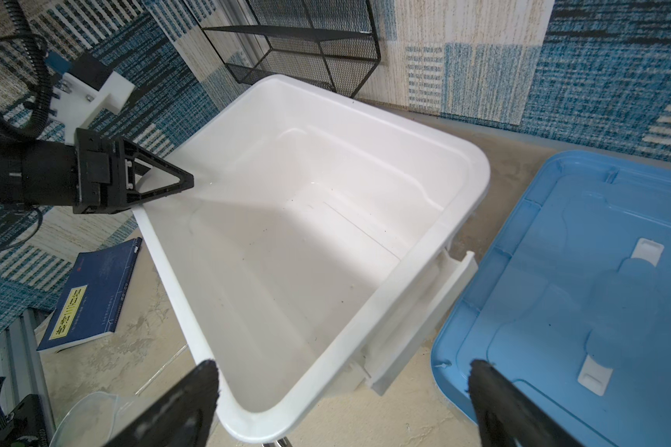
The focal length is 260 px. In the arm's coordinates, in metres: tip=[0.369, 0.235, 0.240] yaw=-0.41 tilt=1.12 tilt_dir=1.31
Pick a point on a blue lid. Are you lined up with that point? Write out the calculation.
Blue lid: at (594, 283)
Spot straight below the gripper: (403, 414)
Gap right in the image ≈ 0.211 m
Gap up in the image ≈ 0.100 m
Image right, in the arm's axes = (cos(yaw), sin(yaw)) = (cos(-0.41), sin(-0.41)) = (0.917, -0.399)
Image up, in the arm's axes = (-sin(yaw), cos(yaw)) = (0.399, 0.917)
Move = gap right * image right + gap up * image up = 0.211 * (0.917, -0.399) + 0.100 * (0.399, 0.917) = (0.233, 0.008) m
New position = tip + move = (0.369, 0.235) + (0.233, 0.008) = (0.602, 0.243) m
Distance to move = sqrt(0.233^2 + 0.008^2) = 0.233 m
Lined up (within 0.02 m)? 0.233 >= 0.02, so no
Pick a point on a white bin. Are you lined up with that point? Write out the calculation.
White bin: at (313, 278)
Spot straight below the gripper: (403, 414)
Gap right in the image ≈ -0.105 m
Gap up in the image ≈ 0.153 m
Image right, in the arm's axes = (cos(yaw), sin(yaw)) = (cos(-0.41), sin(-0.41)) = (0.917, -0.399)
Image up, in the arm's axes = (-sin(yaw), cos(yaw)) = (0.399, 0.917)
Move = gap right * image right + gap up * image up = -0.105 * (0.917, -0.399) + 0.153 * (0.399, 0.917) = (-0.035, 0.182) m
New position = tip + move = (0.369, 0.235) + (-0.035, 0.182) = (0.334, 0.417) m
Distance to move = sqrt((-0.035)^2 + 0.182^2) = 0.185 m
Lined up (within 0.02 m)? 0.185 >= 0.02, so no
